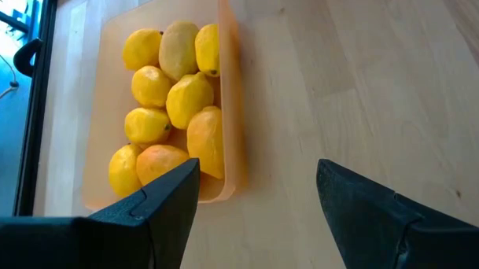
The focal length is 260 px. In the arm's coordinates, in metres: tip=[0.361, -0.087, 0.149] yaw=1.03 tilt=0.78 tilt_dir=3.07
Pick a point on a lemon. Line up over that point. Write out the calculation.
Lemon: pixel (190, 97)
Where the gripper would land: (310, 198)
Error right in the picture ~ -0.111 m
Error up in the picture ~ 0.109 m
Picture right, in the arm's axes = (cos(yaw), sin(yaw)) = (cos(1.03), sin(1.03)) = (0.515, 0.857)
Picture up, in the arm's axes = (-sin(yaw), cos(yaw)) = (-0.857, 0.515)
Move = error right * picture right + error up * picture up = -0.111 * (0.515, 0.857) + 0.109 * (-0.857, 0.515) = (-0.151, -0.039) m
New position = tip + move = (0.361, -0.087) + (-0.151, -0.039) = (0.210, -0.126) m
Distance to move = sqrt((-0.151)**2 + (-0.039)**2) = 0.156 m
Already lined up (within 0.02 m)? 0.156 >= 0.02, so no
